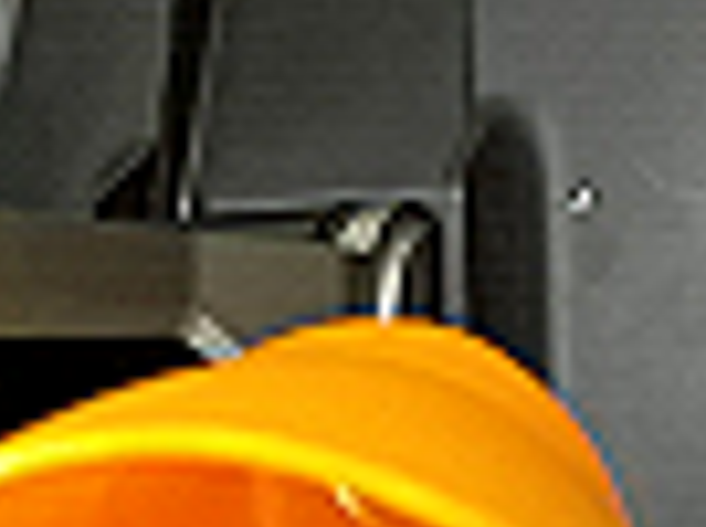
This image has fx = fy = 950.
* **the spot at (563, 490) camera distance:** 10.1 centimeters
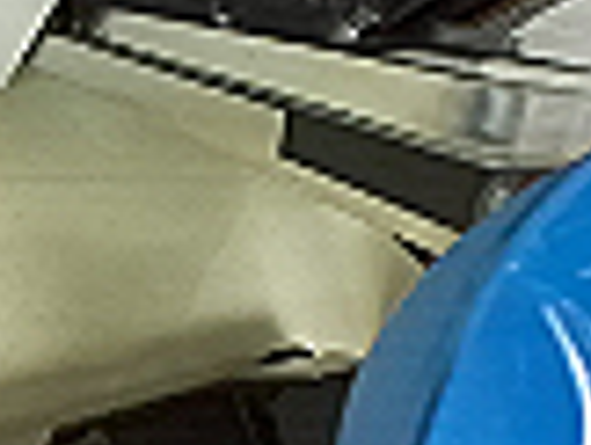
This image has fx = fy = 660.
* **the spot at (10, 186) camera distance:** 89.2 centimeters
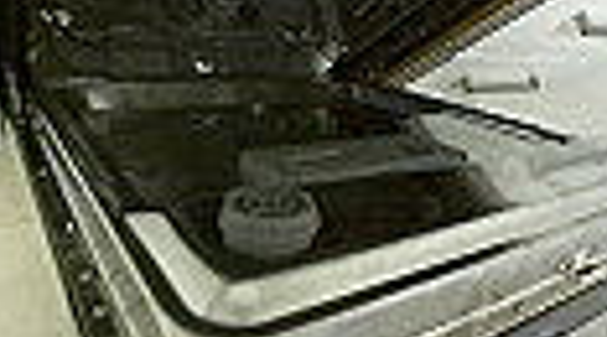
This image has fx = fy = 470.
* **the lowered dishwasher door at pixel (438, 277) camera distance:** 24.8 centimeters
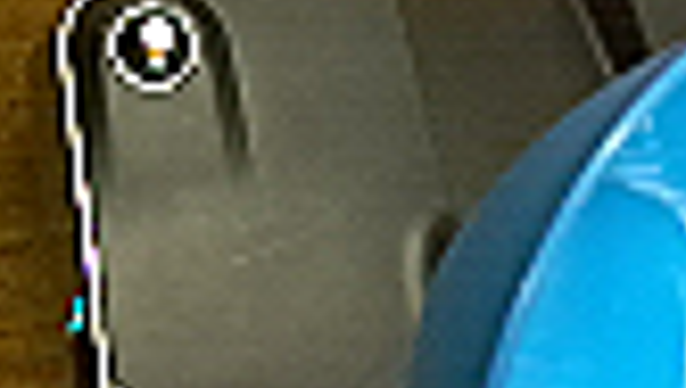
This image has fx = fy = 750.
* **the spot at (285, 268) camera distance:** 45.7 centimeters
